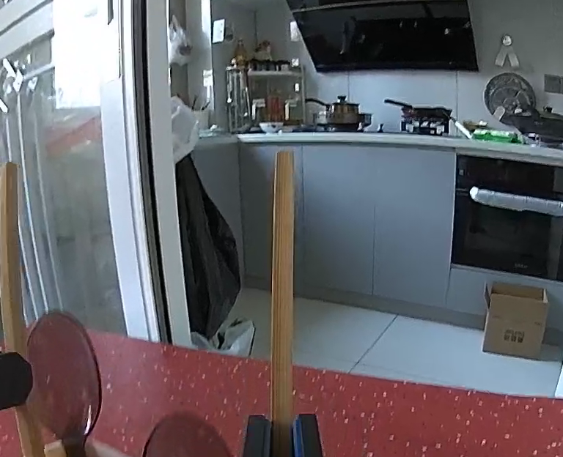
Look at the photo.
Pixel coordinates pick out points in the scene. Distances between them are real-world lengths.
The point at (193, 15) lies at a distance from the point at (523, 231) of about 2.0 m.
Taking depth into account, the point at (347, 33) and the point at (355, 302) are 1.4 m apart.
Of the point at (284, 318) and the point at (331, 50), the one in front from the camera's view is the point at (284, 318).
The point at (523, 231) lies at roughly 1.6 m from the camera.
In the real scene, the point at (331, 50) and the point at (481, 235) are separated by 1.3 m, point to point.
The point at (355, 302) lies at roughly 2.0 m from the camera.
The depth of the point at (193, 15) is 2.3 m.
